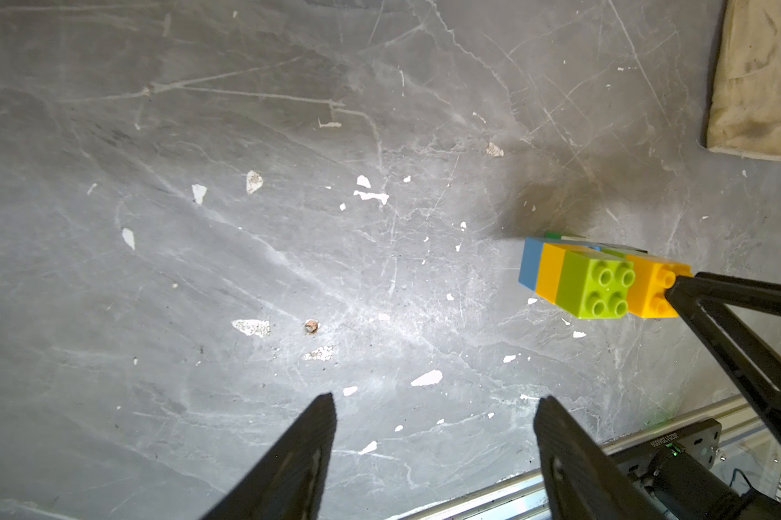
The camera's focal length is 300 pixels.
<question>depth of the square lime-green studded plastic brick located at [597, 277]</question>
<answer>172 millimetres</answer>
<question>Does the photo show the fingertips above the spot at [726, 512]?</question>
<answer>yes</answer>
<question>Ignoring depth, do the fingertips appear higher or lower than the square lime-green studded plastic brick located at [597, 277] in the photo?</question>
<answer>lower</answer>
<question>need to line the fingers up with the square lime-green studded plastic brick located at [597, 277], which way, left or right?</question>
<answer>right</answer>
